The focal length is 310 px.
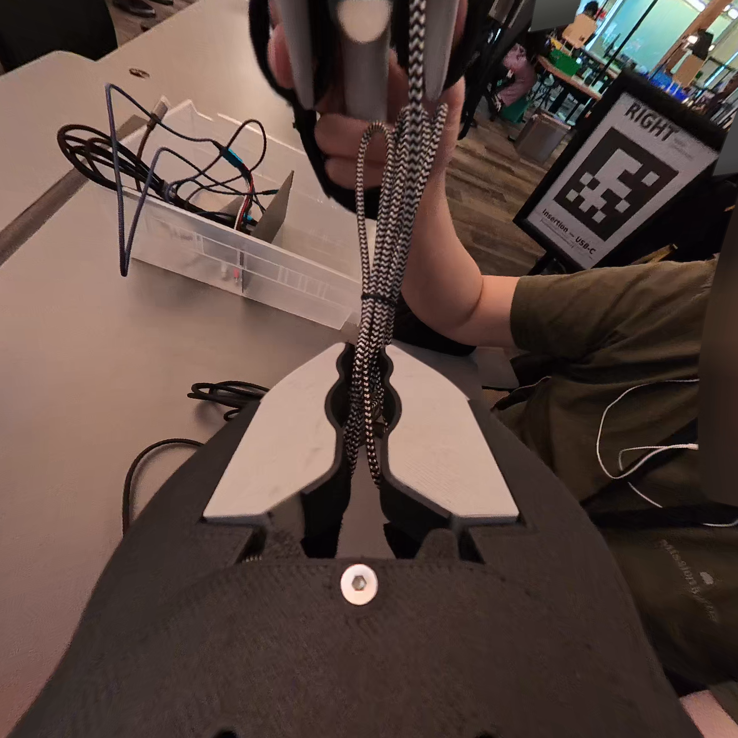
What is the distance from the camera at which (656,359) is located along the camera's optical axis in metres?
0.325

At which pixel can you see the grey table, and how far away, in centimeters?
(80, 359), 29.3 centimeters

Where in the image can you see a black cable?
[223,393]

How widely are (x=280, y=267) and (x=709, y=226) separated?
1270 mm

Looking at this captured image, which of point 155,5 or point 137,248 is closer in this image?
point 137,248

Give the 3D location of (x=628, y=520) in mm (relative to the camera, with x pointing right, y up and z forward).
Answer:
(270, -157, 322)

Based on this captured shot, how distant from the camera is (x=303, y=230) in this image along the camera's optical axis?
503 mm

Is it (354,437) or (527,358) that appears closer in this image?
(354,437)

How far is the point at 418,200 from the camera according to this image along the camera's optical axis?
126mm

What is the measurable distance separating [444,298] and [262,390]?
23.6 cm

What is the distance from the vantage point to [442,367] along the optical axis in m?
0.458

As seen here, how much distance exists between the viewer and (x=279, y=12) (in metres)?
0.102

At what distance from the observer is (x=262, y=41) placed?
0.125 metres

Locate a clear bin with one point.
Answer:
(239, 247)

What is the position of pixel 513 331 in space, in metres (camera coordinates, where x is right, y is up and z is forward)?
(0.186, 0.049, 0.398)

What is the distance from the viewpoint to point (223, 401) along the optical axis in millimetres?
290

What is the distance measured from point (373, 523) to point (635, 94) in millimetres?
832

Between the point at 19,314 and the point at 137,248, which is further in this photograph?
the point at 137,248

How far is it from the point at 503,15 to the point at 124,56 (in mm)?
1528

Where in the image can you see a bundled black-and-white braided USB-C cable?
(379, 247)

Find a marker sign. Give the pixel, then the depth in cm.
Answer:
(615, 179), 62.4 cm

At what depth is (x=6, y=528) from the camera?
8.69 inches
